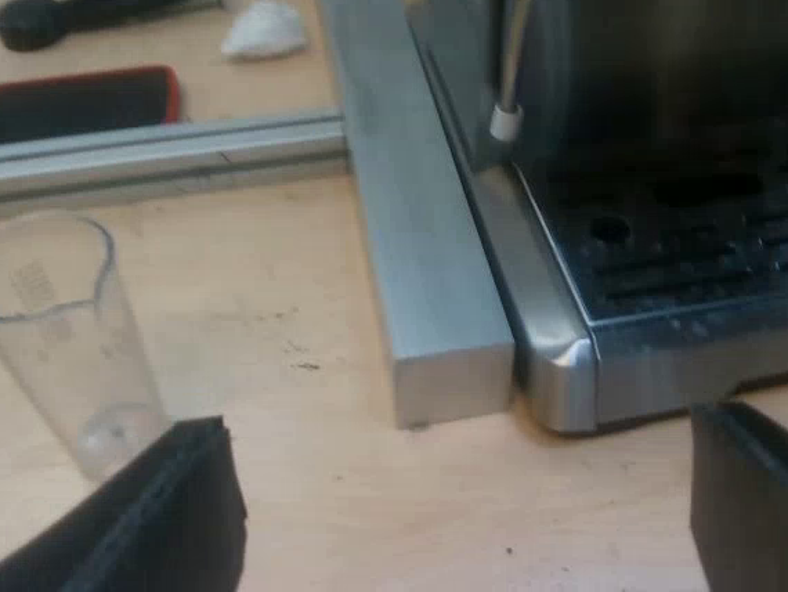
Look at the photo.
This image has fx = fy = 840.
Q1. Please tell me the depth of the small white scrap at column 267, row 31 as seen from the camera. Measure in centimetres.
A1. 56.7 centimeters

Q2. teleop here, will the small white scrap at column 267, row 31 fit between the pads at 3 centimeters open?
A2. No

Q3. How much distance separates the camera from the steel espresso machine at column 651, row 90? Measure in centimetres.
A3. 41.3 centimeters

